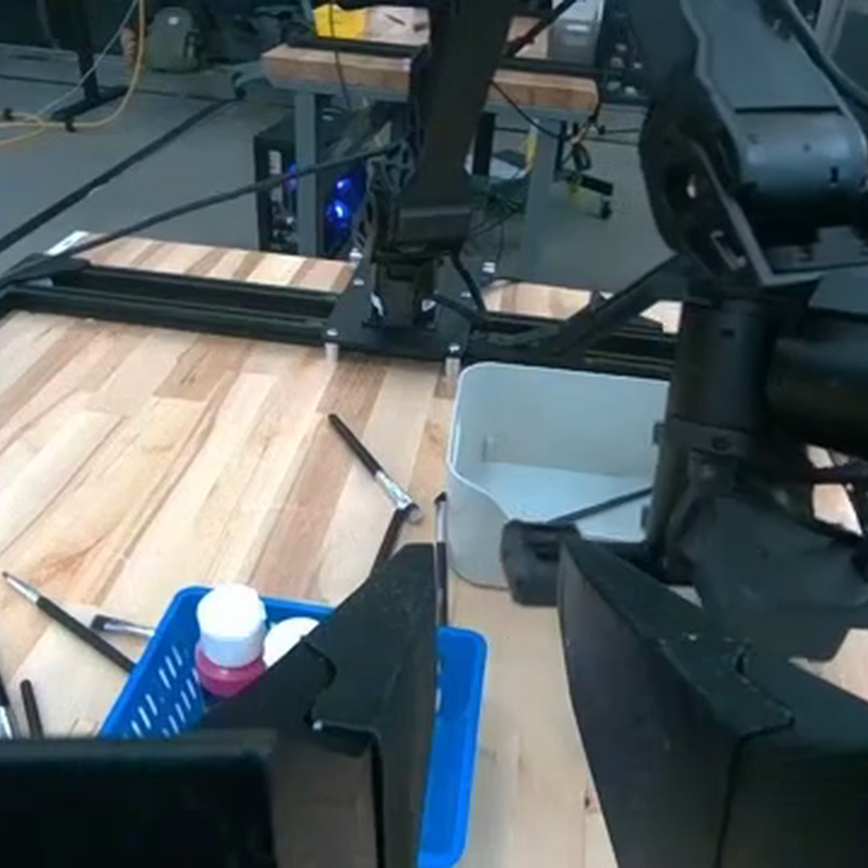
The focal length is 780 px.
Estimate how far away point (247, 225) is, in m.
3.011
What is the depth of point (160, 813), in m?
0.035
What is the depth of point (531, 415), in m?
0.552
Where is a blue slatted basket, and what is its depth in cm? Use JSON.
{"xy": [160, 707], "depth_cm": 35.5}
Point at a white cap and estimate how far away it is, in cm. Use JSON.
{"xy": [230, 611], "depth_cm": 31.8}
